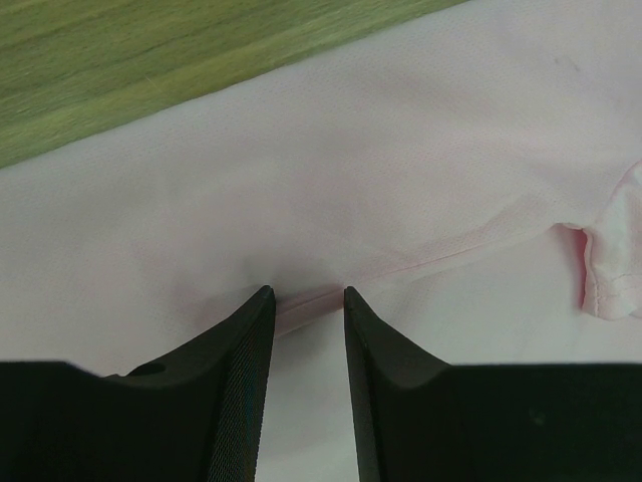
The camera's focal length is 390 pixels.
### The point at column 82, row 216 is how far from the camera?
13.0 centimeters

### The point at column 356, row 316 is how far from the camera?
10.9 centimeters

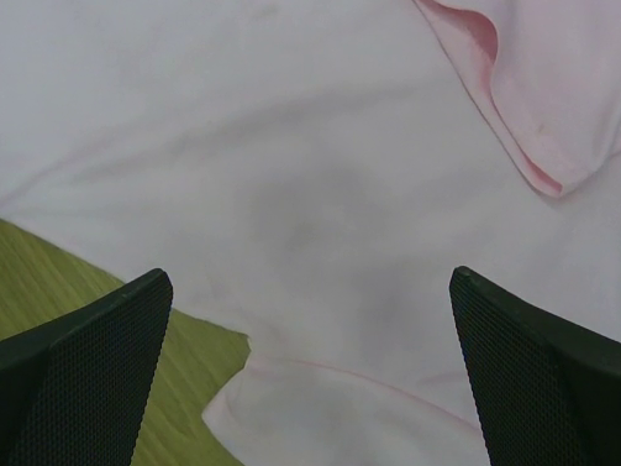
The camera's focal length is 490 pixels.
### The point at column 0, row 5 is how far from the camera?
29.2 centimeters

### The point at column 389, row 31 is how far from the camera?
25.6 centimeters

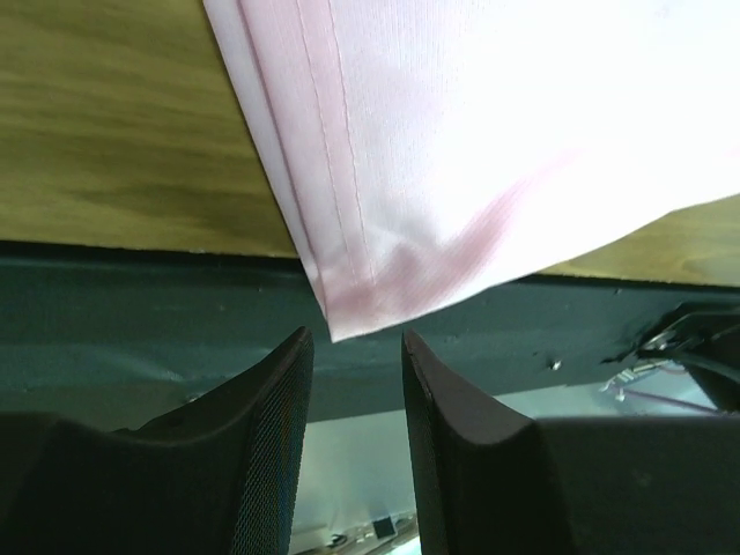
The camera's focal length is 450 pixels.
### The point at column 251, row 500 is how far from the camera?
7.5 centimeters

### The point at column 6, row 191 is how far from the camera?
9.8 centimeters

